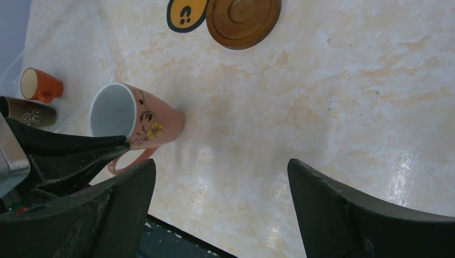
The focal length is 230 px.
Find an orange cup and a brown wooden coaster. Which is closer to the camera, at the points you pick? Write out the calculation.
Orange cup: pixel (42, 87), depth ≈ 46.3 cm
Brown wooden coaster: pixel (242, 20), depth ≈ 32.4 cm
Comparison: 32.4 < 46.3
Closer: brown wooden coaster
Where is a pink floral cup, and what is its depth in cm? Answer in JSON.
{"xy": [116, 110], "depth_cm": 30.1}
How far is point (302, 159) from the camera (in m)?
0.29
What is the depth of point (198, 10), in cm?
36.3
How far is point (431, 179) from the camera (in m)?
0.23
